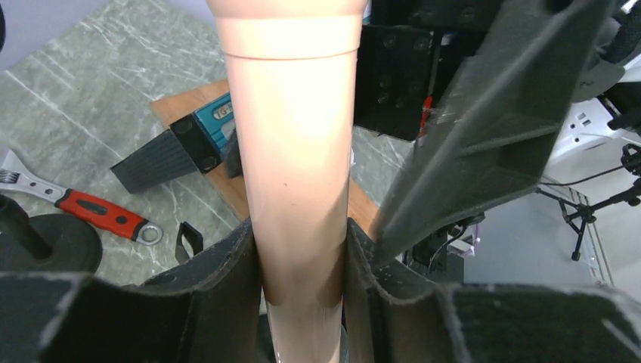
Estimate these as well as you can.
camera to the spot at pixel (372,200) distance pls
a) 24.9 inches
b) 84.0 inches
c) 45.7 inches
a
What distance separates the spot at pixel (372,200) from the spot at pixel (390,323)?
a) 23.1 inches
b) 11.3 inches
a
Next: the spot at pixel (83,38) or the spot at pixel (390,323), which is closer to the camera?
a) the spot at pixel (83,38)
b) the spot at pixel (390,323)
b
Looking at this photo, what's the depth of the spot at pixel (16,117)?
a) 44.8 inches
b) 70.4 inches
c) 28.5 inches
d) 18.1 inches
d
depth of the spot at pixel (47,128)
a) 9.5 inches
b) 18.5 inches
b
